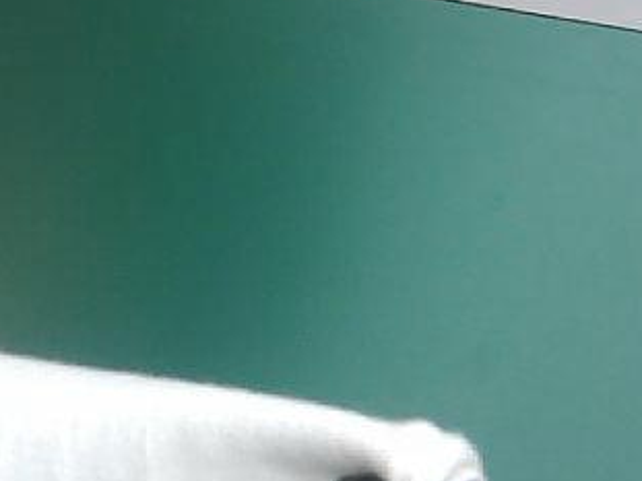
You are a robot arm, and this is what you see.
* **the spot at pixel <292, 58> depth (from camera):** 25 inches
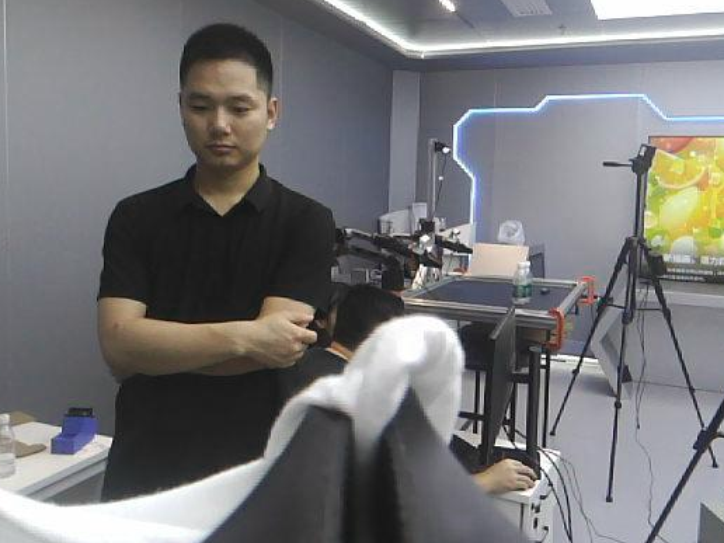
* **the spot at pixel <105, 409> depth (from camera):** 112 inches
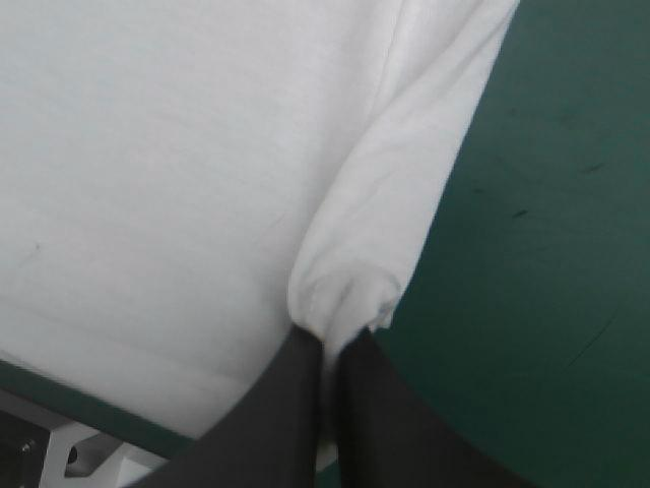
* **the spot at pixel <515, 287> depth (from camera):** 8 inches
